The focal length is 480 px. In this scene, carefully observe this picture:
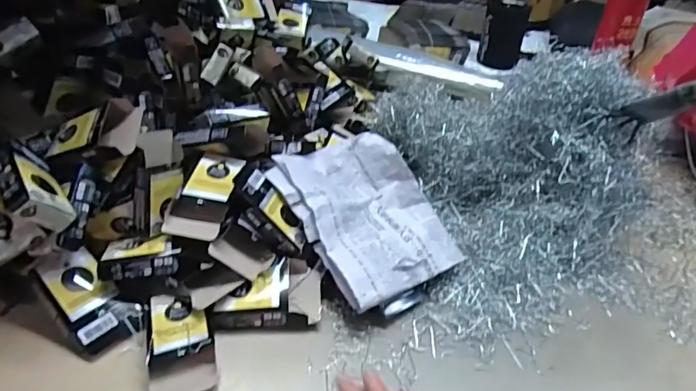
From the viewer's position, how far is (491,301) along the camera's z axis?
1.622 ft

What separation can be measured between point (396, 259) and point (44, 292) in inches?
12.76

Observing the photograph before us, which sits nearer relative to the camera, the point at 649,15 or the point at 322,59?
the point at 322,59

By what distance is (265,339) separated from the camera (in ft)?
1.49

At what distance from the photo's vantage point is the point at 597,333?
0.48 meters

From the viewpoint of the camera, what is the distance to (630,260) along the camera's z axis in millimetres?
555

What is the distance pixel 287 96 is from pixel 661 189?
0.53 meters

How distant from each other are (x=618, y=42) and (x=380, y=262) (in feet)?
2.20

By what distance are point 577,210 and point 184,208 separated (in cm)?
42.8

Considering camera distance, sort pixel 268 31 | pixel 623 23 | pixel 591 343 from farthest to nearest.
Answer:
pixel 623 23 → pixel 268 31 → pixel 591 343

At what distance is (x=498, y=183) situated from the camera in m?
0.59

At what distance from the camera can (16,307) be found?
46.4 cm

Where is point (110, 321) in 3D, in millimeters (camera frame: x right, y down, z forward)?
(-215, 114, 445)

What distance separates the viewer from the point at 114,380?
1.365ft

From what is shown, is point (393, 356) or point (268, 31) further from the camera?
point (268, 31)

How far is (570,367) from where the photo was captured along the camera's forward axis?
0.45 metres

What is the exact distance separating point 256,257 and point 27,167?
211mm

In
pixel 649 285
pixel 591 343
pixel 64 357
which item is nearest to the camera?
pixel 64 357

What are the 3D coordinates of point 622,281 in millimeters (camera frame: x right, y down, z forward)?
(304, 95, 530)

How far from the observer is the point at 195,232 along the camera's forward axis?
1.532 feet

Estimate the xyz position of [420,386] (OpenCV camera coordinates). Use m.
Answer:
(0.063, 0.166, 0.422)

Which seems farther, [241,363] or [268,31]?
[268,31]

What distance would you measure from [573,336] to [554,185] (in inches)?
6.95
